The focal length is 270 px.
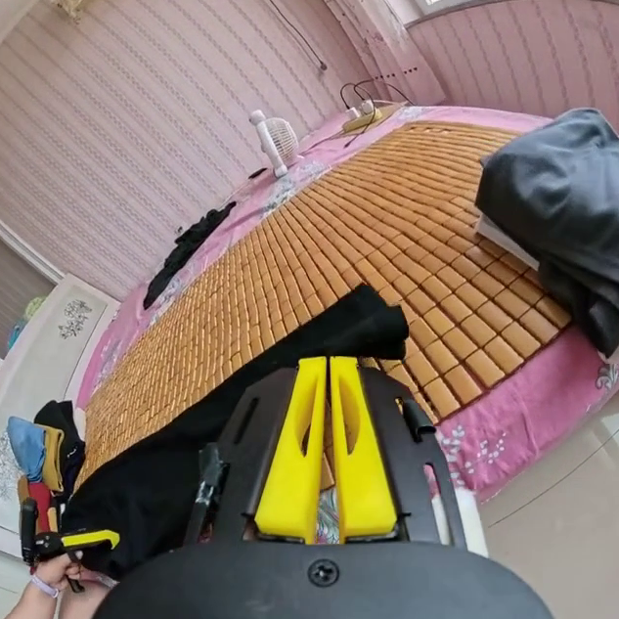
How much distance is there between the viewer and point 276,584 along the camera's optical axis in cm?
3.4

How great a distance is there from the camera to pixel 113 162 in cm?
159.8

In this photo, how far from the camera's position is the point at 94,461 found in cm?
71.6

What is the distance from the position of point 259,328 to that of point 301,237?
299 millimetres

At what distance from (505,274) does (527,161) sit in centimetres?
16.3

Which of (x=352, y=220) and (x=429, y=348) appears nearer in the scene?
(x=429, y=348)

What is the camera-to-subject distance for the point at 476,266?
35.0 cm

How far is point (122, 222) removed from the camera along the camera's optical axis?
1867 millimetres

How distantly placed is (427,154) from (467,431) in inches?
28.88

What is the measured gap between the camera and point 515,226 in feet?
0.957

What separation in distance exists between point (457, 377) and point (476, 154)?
1.952 feet

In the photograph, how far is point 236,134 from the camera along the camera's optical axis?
182.7cm

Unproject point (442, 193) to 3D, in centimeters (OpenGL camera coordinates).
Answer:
(26.9, 25.1, -51.3)

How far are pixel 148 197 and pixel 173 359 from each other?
1725 millimetres

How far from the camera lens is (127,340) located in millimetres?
1232

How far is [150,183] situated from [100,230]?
54.8 cm

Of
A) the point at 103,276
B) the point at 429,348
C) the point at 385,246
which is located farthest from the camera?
the point at 103,276

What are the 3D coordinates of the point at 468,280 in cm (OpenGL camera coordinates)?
(22.0, 4.7, -34.5)

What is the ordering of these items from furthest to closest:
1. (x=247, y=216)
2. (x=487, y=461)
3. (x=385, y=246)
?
1. (x=247, y=216)
2. (x=385, y=246)
3. (x=487, y=461)

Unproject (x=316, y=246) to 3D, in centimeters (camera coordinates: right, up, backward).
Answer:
(1.5, 14.8, -64.5)

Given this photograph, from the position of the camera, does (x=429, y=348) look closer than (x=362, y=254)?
Yes

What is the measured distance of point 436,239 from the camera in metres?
0.432

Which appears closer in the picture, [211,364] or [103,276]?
[211,364]
